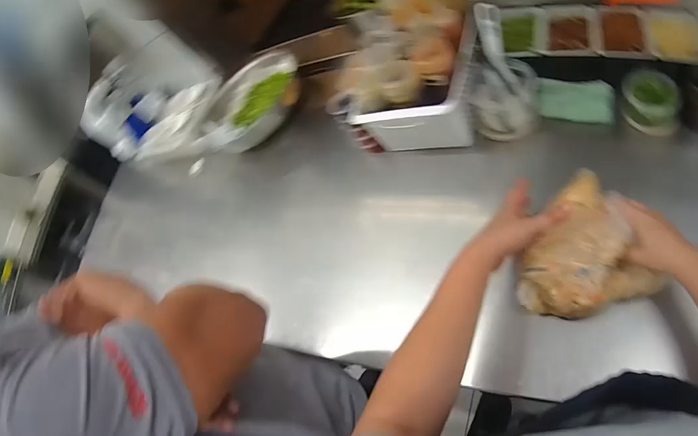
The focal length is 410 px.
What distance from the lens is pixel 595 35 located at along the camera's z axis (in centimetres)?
51.6

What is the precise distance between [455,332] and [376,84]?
0.390m

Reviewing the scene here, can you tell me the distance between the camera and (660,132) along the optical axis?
476mm

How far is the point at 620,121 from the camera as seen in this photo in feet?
1.690

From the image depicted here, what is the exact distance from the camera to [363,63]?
666 mm

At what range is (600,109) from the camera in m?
0.536

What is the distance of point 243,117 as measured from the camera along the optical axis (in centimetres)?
104.2

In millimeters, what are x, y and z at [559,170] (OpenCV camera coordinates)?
(348, -89, 617)

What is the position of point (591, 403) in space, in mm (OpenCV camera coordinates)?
(212, 163, 286)

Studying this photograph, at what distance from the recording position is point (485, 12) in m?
0.551

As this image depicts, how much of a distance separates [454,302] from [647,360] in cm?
26.8

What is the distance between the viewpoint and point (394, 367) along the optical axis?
33.6 centimetres

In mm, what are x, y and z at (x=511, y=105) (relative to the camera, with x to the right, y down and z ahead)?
(242, -183, 581)

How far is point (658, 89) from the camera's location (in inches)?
17.66
